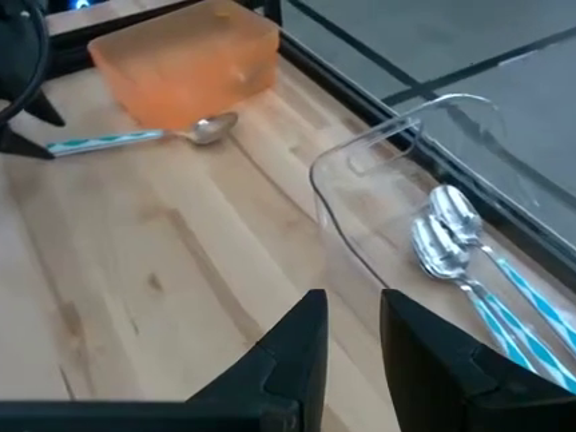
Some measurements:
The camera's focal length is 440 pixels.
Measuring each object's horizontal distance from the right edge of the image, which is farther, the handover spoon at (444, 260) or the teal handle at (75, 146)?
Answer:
The teal handle.
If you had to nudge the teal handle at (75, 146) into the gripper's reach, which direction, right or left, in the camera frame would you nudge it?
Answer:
Right.
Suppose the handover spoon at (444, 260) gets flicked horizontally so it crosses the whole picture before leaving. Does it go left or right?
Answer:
Left.
